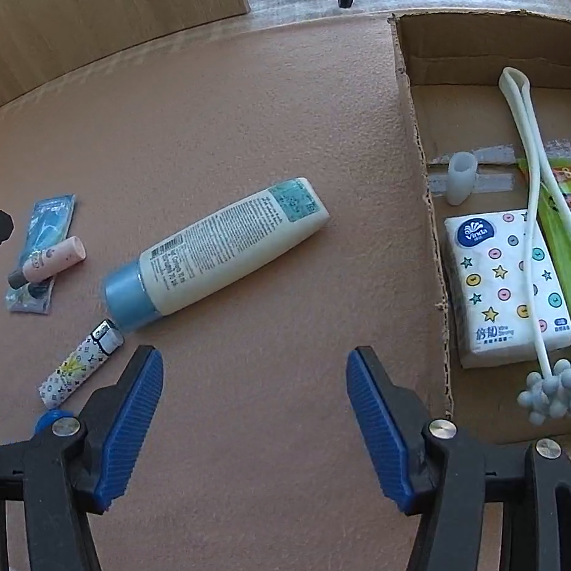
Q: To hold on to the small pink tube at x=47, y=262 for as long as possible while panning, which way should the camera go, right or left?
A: left
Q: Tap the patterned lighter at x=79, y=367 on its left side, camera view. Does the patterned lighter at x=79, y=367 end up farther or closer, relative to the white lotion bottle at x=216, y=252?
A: closer
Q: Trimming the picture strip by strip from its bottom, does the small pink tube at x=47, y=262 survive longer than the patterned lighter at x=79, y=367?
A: yes
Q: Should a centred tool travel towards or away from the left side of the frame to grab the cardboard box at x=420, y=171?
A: away from
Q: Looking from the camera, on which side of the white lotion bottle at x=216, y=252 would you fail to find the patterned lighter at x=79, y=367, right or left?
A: right
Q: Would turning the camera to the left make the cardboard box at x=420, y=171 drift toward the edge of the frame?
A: yes
